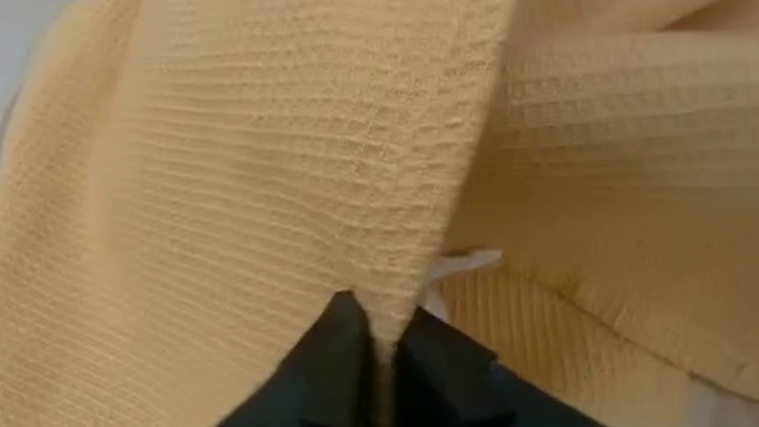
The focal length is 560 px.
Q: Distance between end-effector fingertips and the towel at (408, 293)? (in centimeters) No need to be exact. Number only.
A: 2
